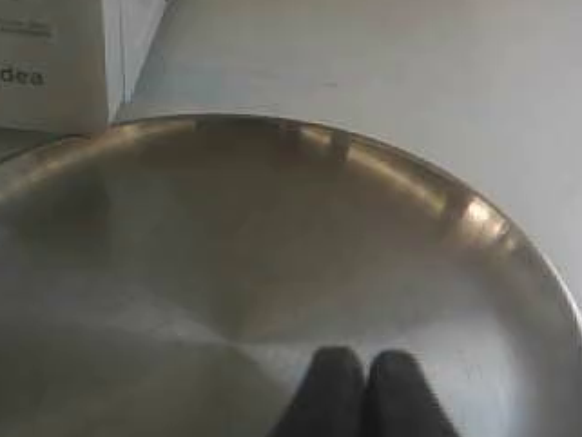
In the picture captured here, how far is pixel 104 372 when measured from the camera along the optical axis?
0.988 feet

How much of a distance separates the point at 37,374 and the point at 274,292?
0.281 ft

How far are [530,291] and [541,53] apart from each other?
0.740 ft

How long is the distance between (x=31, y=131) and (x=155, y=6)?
0.10 meters

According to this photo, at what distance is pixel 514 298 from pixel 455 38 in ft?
0.77

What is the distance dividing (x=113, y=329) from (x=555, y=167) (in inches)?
8.64

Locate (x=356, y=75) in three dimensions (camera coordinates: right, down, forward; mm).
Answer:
(35, -78, 480)

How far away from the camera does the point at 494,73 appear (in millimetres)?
488

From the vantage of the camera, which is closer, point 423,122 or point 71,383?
point 71,383

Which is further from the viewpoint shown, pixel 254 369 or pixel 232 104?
pixel 232 104

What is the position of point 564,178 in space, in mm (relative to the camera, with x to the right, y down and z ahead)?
(127, -18, 407)

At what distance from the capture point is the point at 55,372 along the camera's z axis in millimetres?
301

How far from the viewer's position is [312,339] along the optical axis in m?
0.32

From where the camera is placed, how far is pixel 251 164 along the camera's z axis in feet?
1.25

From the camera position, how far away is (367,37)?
0.52 meters

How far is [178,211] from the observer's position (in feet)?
1.18

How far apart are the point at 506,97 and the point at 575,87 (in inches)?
1.66

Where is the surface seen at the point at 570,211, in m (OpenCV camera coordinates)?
(0.123, -0.003, 0.387)

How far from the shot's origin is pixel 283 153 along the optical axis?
38.4 cm

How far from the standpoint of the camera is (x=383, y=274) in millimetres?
345
